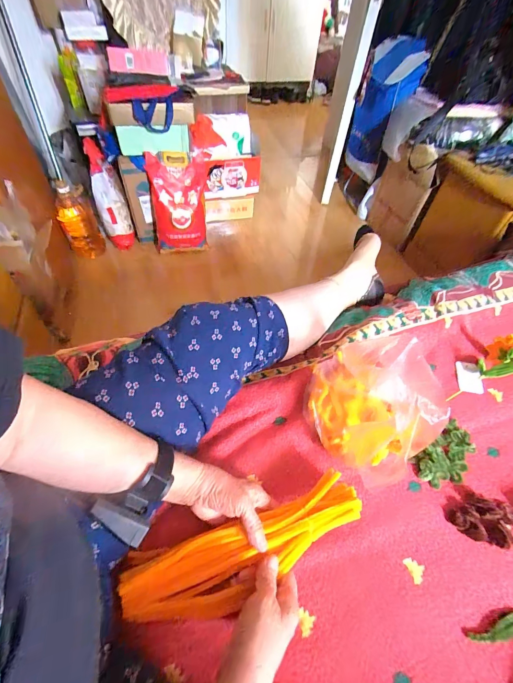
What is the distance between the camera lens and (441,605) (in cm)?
37.5

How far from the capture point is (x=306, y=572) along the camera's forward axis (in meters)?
0.39

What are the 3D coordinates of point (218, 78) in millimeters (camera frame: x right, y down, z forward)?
(-206, -1421, 1678)

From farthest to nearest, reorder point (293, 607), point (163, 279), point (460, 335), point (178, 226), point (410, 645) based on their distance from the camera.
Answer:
point (163, 279) → point (178, 226) → point (460, 335) → point (410, 645) → point (293, 607)

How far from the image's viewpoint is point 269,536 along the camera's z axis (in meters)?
0.37

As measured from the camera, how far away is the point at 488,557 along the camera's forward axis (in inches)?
15.89

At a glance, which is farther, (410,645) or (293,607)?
(410,645)

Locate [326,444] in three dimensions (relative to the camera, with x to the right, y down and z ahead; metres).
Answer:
(0.106, 0.155, 0.468)

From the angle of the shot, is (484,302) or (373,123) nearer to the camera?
(484,302)

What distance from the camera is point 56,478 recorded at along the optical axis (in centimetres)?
32.2

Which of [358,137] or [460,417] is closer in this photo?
[460,417]

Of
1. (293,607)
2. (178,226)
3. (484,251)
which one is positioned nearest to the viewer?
(293,607)

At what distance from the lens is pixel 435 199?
1329mm

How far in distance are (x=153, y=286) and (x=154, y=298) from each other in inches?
2.75

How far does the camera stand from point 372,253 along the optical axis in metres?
0.72

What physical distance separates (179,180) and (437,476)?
5.057 feet

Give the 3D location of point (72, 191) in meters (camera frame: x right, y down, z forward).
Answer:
(-0.830, -0.677, 1.398)

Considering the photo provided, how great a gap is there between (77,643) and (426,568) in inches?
15.69

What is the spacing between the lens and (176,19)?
176.3 centimetres

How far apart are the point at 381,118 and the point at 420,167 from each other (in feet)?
1.25

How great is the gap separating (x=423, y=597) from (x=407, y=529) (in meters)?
0.07

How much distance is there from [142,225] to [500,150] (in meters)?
1.54

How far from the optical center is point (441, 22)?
115.6 centimetres
